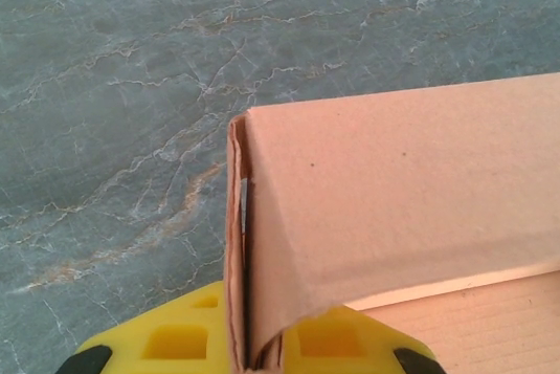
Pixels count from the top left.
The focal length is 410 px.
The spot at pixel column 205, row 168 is 0 centimeters above the tabletop.
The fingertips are 13 centimeters off the tabletop.
